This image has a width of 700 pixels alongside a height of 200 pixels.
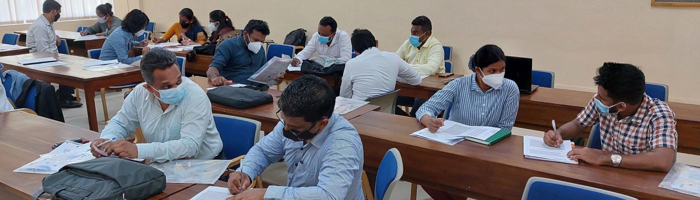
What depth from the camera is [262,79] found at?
377cm

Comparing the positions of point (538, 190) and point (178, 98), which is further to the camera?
point (178, 98)

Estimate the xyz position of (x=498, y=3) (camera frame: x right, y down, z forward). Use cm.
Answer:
(179, -116, 590)

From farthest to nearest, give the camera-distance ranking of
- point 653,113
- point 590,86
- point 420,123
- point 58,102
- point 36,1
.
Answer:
point 36,1, point 590,86, point 58,102, point 420,123, point 653,113

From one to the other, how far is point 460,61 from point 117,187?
5.30 meters

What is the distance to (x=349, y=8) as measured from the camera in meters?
7.00

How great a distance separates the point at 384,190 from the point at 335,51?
11.7 feet

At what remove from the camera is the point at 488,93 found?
8.75 feet

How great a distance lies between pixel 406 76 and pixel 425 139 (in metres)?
1.42

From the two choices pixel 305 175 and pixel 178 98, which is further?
pixel 178 98

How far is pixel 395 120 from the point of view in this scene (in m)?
2.75

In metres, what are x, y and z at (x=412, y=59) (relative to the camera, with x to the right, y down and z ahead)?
(0.60, -0.39, 4.71)

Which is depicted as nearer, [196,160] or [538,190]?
[538,190]

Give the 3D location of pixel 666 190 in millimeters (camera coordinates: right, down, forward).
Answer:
(1137, 324, 1759)

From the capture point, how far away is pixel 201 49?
532cm

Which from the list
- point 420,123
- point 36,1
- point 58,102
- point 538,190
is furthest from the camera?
point 36,1

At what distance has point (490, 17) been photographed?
19.6ft

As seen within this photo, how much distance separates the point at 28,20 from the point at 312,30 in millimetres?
4887

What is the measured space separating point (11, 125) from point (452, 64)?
3733 millimetres

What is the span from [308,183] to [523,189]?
2.96 ft

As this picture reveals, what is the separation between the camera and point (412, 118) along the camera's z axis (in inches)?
110

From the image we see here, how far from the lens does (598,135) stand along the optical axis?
2.39 meters

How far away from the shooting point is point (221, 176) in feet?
6.46
